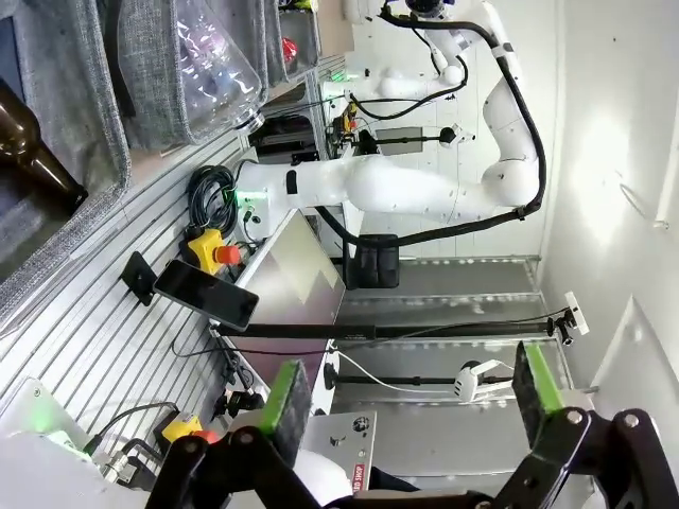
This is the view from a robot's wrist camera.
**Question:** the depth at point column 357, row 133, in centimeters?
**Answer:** 231

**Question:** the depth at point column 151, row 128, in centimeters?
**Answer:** 33

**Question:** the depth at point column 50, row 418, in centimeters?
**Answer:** 35

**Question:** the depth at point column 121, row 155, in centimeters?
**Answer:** 28

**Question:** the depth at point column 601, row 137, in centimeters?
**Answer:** 228

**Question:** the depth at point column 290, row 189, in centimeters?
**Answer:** 87

